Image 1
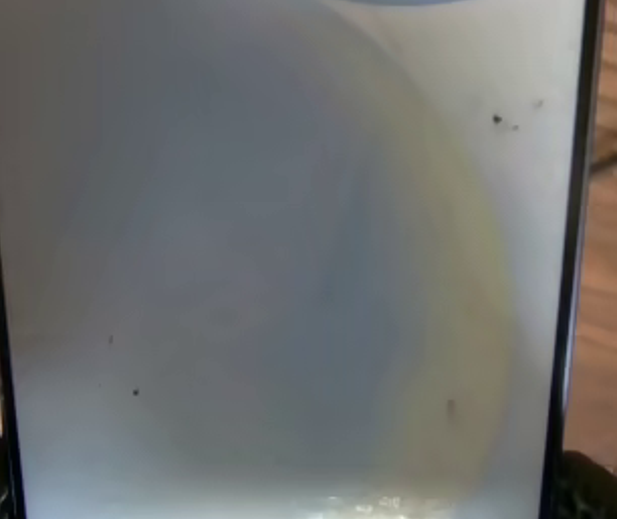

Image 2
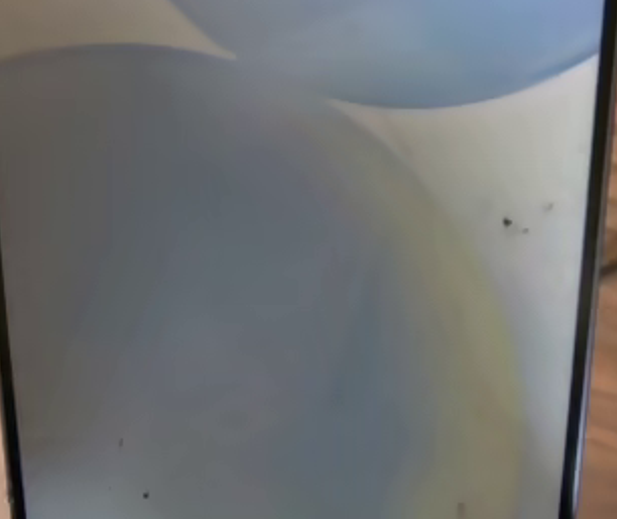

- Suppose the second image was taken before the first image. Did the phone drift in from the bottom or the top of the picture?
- the bottom
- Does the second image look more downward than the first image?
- no
